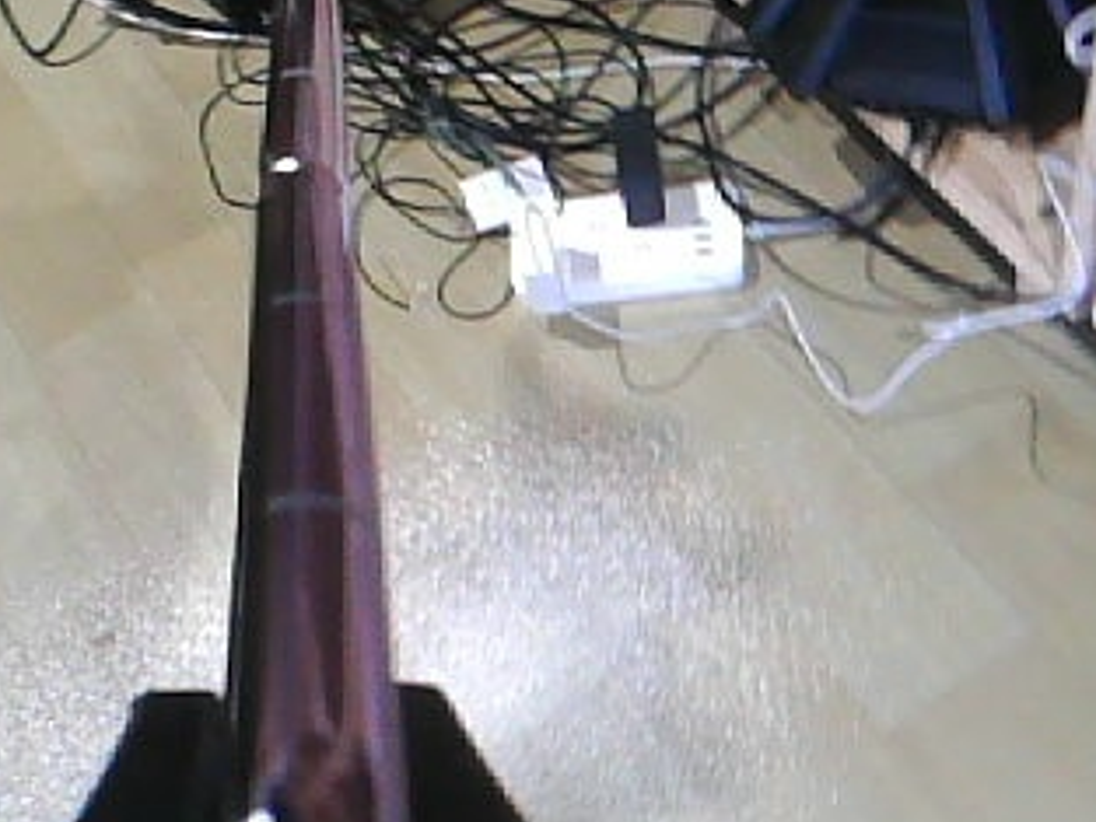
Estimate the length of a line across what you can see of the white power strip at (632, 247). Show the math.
Actual size ≈ 17.8 cm
Opposite edges: (514, 260), (744, 236)
Size in the image = √((744 − 514)² + (260 − 236)²) = 231 px
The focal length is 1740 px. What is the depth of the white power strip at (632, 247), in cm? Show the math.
Depth = focal length × actual size ÷ size in the image = 1740 × 17.8 ÷ 231 = 134.1 cm
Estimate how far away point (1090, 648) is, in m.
1.148
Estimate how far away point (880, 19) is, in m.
1.224
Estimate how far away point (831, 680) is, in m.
1.178
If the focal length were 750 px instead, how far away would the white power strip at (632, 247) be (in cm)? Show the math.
Depth = focal length × actual size ÷ size in the image = 750 × 17.8 ÷ 231 = 57.8 cm
